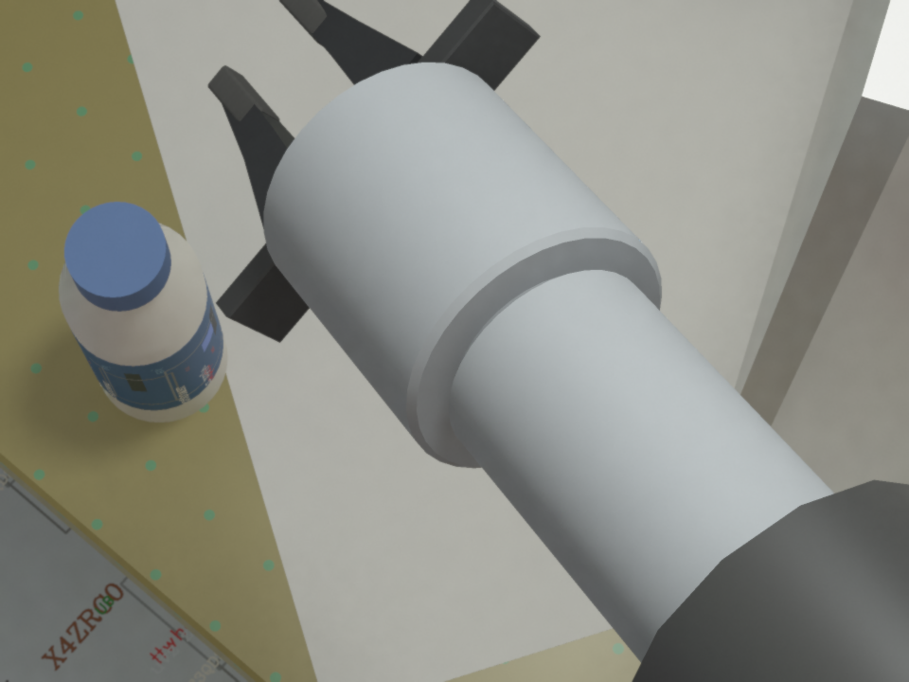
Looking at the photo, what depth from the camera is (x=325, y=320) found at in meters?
0.452

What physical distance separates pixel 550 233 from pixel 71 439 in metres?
0.379

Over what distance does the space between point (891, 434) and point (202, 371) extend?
228mm

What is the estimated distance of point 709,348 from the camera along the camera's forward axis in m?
0.773

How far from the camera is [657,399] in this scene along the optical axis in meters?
0.398

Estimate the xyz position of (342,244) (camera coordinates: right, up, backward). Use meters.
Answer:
(-0.022, 0.019, -0.438)

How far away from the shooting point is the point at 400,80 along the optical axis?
45.2cm

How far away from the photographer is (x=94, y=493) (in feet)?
2.491

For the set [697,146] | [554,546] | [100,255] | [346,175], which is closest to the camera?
[554,546]

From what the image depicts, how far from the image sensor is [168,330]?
692 mm

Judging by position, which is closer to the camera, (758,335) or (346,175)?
(346,175)

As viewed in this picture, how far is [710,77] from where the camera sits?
804 mm

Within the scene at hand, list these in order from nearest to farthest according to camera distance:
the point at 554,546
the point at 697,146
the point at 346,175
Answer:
the point at 554,546 → the point at 346,175 → the point at 697,146

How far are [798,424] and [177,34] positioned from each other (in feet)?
0.852

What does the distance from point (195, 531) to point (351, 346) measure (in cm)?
32.5

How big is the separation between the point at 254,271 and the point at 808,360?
0.326 m

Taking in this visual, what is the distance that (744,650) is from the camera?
1.161 feet

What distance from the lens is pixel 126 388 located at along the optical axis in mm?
731

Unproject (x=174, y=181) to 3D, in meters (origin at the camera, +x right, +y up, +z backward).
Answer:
(-0.098, 0.056, -0.793)

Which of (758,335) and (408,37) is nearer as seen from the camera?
(758,335)

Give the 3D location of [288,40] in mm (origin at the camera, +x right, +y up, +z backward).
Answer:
(-59, 107, -809)

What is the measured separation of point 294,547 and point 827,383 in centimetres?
18.6
